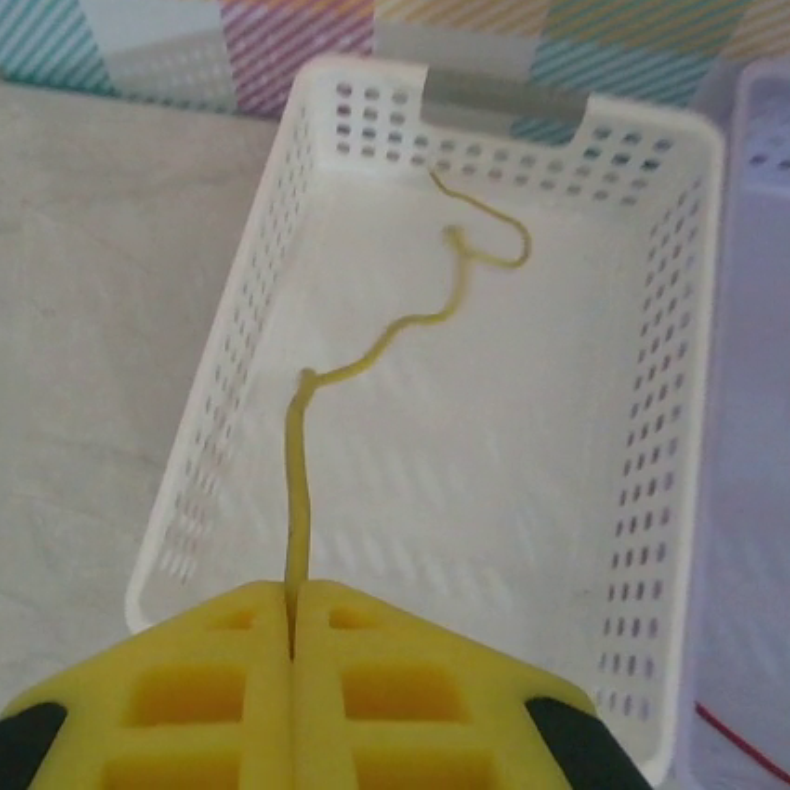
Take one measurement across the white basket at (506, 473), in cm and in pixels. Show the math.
Physical size ~ 20.7 cm
Edges: (218, 315), (698, 455)
Size in pixels = sqrt((698 - 218)**2 + (455 - 315)**2) = 500 px
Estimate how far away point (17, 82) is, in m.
0.512
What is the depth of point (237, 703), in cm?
7.1
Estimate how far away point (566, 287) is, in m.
0.403
